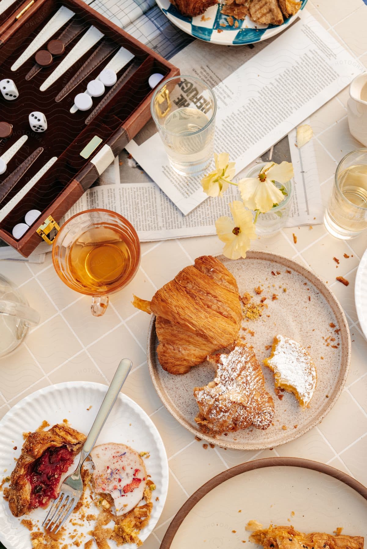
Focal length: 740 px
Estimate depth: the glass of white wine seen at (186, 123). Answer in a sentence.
That's 0.766 m.

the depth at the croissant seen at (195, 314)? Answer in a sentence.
I'd estimate 0.689 m.

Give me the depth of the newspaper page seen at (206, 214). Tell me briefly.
Estimated at 0.763 m.

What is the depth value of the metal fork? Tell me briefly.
Maybe 0.708 m.

